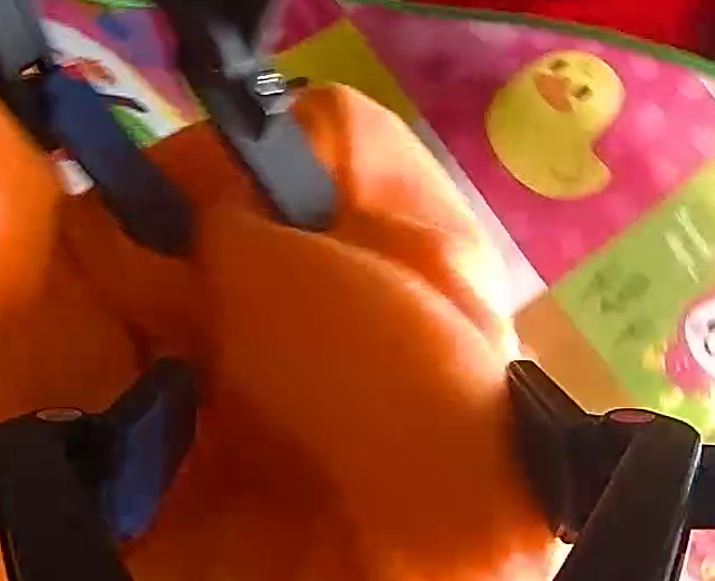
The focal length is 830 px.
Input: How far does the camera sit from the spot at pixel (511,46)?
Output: around 694 mm
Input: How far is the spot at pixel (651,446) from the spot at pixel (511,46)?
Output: around 648 mm
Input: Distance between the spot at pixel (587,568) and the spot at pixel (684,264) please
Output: around 600 mm
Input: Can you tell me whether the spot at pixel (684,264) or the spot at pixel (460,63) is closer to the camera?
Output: the spot at pixel (684,264)
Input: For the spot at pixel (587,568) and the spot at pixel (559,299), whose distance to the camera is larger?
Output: the spot at pixel (559,299)
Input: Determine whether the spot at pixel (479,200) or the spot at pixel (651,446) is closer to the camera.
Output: the spot at pixel (651,446)
